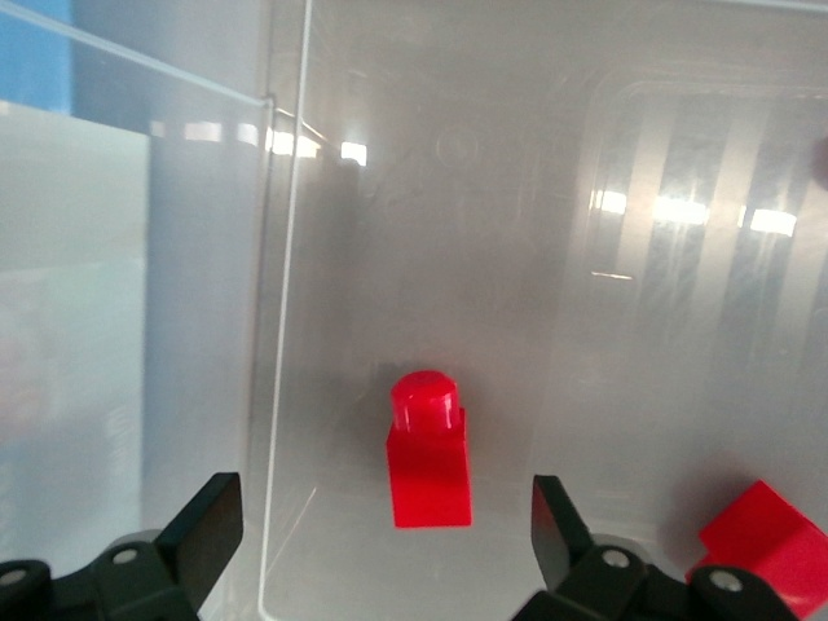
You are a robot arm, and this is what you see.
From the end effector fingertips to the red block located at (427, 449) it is 3.4 cm.
